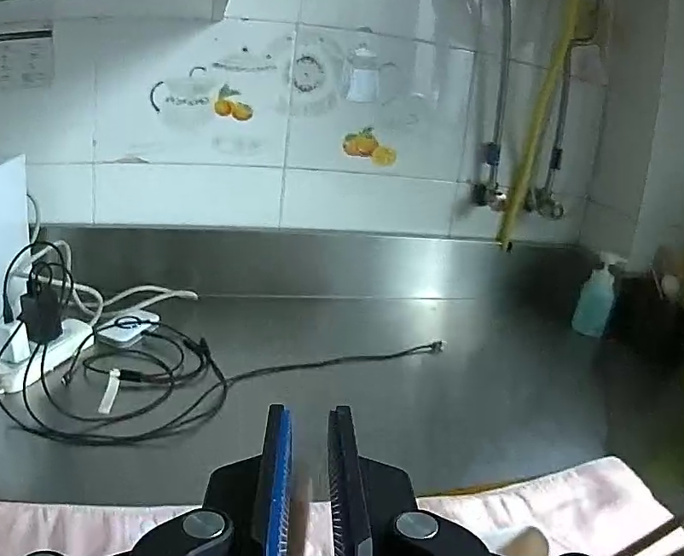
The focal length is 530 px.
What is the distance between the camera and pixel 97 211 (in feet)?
2.72

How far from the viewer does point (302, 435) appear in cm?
57.8

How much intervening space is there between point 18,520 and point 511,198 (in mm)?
954

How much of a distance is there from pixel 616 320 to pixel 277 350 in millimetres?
663

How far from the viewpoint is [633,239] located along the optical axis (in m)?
0.93

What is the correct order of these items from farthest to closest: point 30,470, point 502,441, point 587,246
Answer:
point 587,246
point 502,441
point 30,470

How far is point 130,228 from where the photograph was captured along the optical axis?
843 millimetres

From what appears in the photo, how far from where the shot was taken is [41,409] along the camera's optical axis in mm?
536

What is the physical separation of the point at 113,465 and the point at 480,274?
77.7 cm

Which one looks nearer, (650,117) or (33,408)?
(33,408)

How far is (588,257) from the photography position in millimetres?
1005

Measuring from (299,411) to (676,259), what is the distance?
2.718 ft

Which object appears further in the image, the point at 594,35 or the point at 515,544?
the point at 594,35

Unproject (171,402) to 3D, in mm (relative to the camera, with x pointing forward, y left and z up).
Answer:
(601, 206, -151)

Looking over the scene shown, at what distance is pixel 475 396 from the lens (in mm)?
699

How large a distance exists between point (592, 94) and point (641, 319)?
18.01 inches

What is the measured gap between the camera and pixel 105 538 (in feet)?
1.22

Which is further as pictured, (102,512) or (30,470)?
(30,470)

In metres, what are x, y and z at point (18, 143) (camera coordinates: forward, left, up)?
(0.747, 0.542, 0.231)

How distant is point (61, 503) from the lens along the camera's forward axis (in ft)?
1.36

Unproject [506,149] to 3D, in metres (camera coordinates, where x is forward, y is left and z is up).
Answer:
(0.962, -0.318, 0.247)

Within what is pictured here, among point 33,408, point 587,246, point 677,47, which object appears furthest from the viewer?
point 587,246

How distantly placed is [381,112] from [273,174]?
21.9 centimetres
